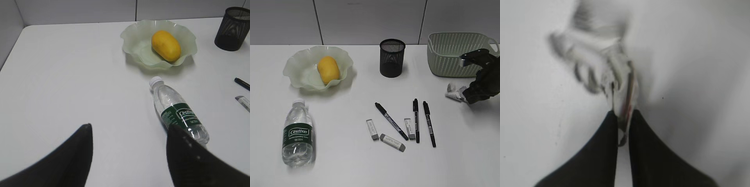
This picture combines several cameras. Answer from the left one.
Please say if the bottle @ (179, 115) is on the left or right of the tool.
[A] right
[B] left
A
What distance along the pointing axis separates the jaws from the bottle @ (179, 115)?
[A] 36.7 cm
[B] 21.9 cm
[C] 61.4 cm
[D] 13.1 cm
B
